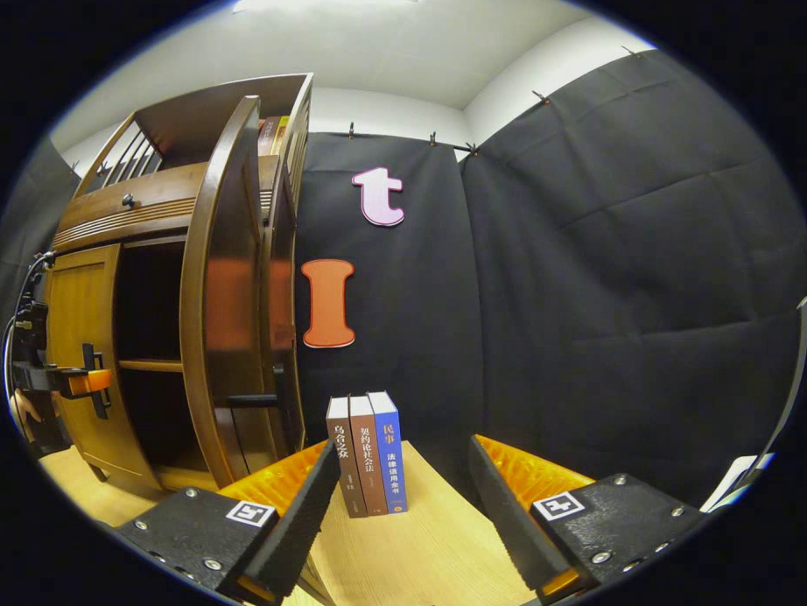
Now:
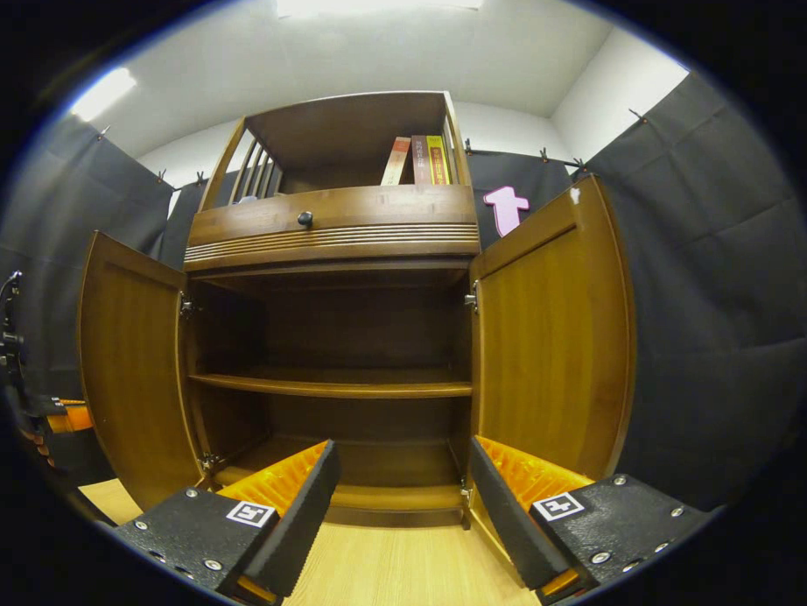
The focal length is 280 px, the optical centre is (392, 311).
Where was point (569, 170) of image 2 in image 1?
[458, 154]
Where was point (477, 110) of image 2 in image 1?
[387, 101]
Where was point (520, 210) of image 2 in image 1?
[391, 191]
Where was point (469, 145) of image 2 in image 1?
[353, 130]
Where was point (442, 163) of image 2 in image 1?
[282, 140]
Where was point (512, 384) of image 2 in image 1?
[243, 352]
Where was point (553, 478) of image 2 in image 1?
on the gripper
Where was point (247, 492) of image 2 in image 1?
on the gripper
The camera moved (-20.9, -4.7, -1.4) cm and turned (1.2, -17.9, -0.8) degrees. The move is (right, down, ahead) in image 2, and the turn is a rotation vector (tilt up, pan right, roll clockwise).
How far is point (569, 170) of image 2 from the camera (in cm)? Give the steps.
Match in image 1: (458, 154)
Lens distortion: too large to triangulate
Depth by eye ≈ 107.8 cm
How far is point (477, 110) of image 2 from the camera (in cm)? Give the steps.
Match in image 1: (387, 101)
Lens distortion: too large to triangulate
Depth by eye ≈ 176.2 cm
